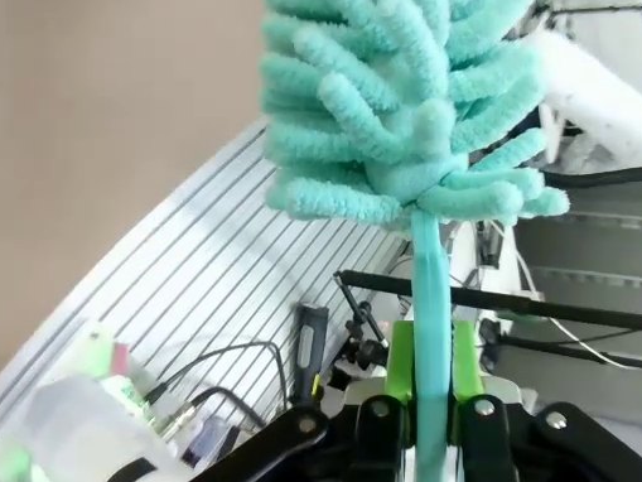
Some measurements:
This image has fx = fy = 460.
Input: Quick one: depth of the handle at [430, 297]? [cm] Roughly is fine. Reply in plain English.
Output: The estimated depth of the handle at [430, 297] from the camera is 11 cm.
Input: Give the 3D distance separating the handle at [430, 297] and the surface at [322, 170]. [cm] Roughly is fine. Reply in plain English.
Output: The 3D distance between the handle at [430, 297] and the surface at [322, 170] comes to 4 cm.
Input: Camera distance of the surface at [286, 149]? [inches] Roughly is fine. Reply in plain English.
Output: Seen from the camera, the surface at [286, 149] lies at a depth of 5 in.
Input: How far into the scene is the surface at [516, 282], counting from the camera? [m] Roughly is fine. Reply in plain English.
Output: Measured from the camera, the surface at [516, 282] is 1.31 m away.
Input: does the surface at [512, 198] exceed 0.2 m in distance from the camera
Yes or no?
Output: no
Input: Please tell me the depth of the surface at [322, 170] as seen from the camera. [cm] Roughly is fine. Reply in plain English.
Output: The range from the camera to the surface at [322, 170] is 12 cm.
